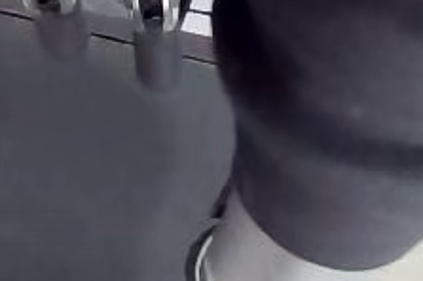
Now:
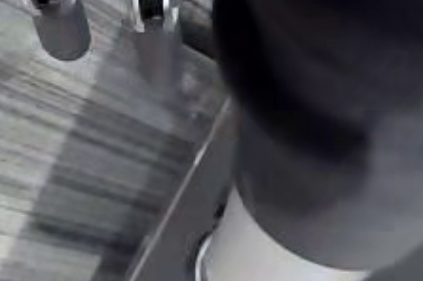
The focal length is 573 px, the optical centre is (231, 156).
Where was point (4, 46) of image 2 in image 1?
out of view
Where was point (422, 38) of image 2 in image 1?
on the gripper
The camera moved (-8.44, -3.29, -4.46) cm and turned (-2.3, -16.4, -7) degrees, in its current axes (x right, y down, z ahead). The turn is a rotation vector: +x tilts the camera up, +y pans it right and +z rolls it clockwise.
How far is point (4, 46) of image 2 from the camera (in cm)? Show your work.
Same point in image 1: out of view, so can't triangulate
Depth ≈ 63.8 cm
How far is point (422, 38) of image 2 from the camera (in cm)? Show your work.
Same point in image 1: it moves with the camera, so can't triangulate
Depth ≈ 6.0 cm
